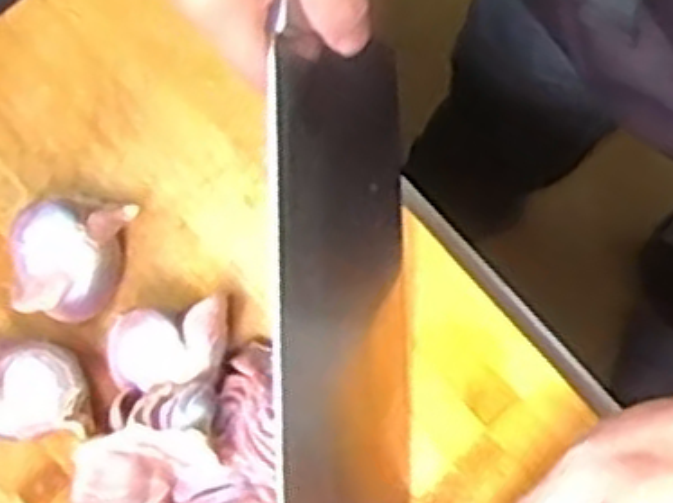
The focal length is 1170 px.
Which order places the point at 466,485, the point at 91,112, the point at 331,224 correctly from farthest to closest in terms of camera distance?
the point at 91,112 > the point at 466,485 > the point at 331,224

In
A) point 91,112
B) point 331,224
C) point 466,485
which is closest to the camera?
point 331,224

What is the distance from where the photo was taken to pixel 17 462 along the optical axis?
0.48 meters

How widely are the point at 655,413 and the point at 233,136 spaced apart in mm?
216

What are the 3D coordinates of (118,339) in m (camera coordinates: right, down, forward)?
(-0.086, 0.035, 0.470)

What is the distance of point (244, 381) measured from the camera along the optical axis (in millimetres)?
467

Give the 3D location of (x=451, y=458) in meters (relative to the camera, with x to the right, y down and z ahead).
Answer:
(0.046, 0.083, 0.470)

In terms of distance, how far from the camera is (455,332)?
478 millimetres

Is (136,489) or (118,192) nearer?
(136,489)

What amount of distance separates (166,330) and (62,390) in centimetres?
4.5

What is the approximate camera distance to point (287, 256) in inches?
15.62

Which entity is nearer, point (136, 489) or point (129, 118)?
point (136, 489)

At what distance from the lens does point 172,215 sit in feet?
1.65

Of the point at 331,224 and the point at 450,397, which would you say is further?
the point at 450,397

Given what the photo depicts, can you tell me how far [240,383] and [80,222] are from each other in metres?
0.09

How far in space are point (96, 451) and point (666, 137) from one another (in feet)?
1.05

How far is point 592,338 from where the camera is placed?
3.788 feet

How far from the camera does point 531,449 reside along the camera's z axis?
47.7cm

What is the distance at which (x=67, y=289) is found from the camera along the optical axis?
0.47 metres

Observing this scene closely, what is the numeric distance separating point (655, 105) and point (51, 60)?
11.29 inches

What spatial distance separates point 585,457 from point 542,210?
76.5 cm

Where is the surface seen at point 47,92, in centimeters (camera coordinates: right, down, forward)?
(-12.7, -7.0, 52.0)

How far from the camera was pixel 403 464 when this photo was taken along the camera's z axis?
1.583ft
